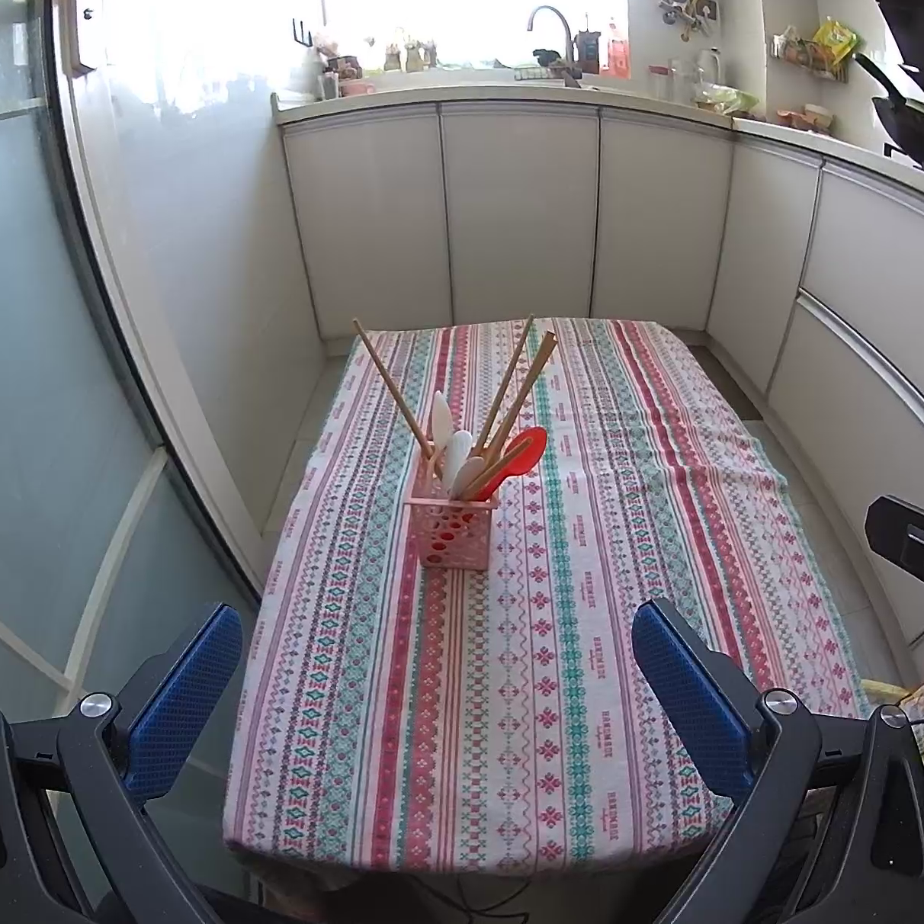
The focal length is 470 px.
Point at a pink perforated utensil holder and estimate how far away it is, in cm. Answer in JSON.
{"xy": [450, 533], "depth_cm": 41.8}
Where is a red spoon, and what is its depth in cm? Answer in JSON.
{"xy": [522, 453], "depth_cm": 34.3}
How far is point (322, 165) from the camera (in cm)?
100.3
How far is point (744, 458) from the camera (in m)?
0.54
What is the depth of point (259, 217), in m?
0.88
